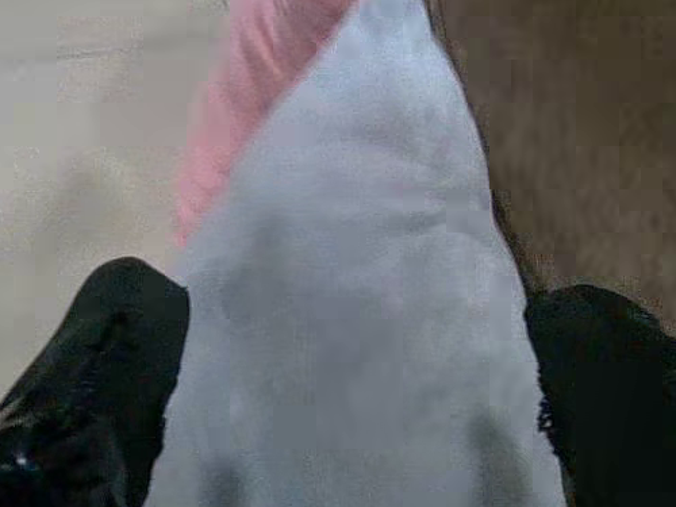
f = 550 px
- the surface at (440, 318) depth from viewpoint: 0.173 metres.
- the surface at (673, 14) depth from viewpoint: 0.230 metres.
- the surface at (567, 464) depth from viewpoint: 0.085 metres.
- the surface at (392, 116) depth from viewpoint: 0.206 metres.
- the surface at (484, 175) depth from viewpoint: 0.208 metres.
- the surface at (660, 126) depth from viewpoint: 0.206 metres.
